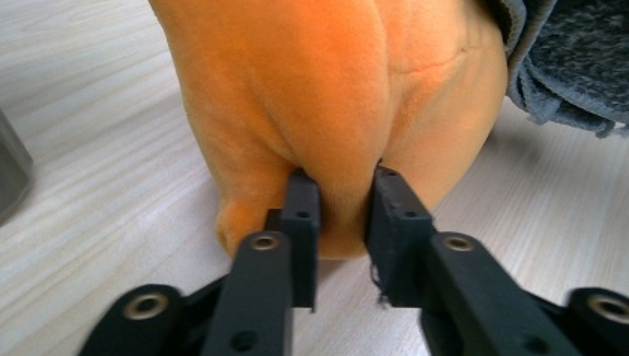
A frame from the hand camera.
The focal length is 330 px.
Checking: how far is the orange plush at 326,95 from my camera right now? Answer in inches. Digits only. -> 3.0
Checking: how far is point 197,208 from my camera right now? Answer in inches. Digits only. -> 5.7
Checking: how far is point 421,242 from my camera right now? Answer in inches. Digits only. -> 2.8
